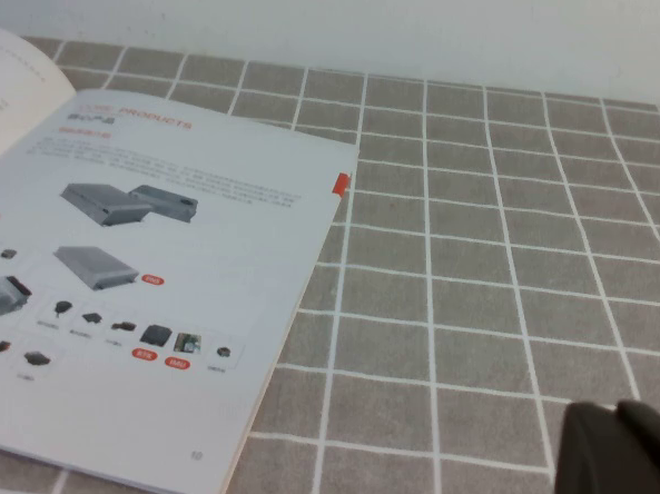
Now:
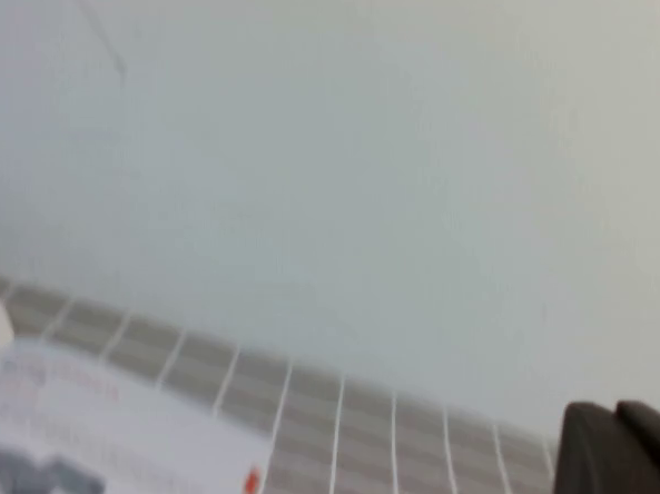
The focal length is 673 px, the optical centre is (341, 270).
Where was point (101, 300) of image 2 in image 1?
[154, 46]
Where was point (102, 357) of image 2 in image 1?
[168, 97]
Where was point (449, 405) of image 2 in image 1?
[546, 88]
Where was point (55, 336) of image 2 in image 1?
[115, 86]
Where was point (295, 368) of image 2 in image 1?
[370, 82]
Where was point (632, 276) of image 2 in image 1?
out of view
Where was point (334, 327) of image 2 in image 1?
[404, 23]
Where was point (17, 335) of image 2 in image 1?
[78, 91]
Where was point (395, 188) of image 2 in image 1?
out of view
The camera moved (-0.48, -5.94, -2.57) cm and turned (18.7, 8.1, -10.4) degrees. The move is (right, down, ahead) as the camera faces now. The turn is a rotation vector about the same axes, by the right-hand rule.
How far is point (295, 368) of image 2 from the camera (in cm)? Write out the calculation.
Match in image 1: (370, 82)
Lens distortion: small
Without the rotation = (370, 82) rotated by (-18.7, -8.1, 10.4) degrees = (288, 305)
Parallax in y = 305 - 368 = -63 px
Pixels from centre = 305 - 270 = 35 px
Depth = (focal length * move down - pixels from centre * move ahead) / parallax = (673 * (-5.94) - 35 * (-2.57)) / (-63) = (-3997.62 - (-89.95)) / (-63) = -3907.67 / (-63) = 62.0 cm
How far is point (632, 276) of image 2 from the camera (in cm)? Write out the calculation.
Match in image 1: out of view, so can't triangulate
Depth: about 55.8 cm
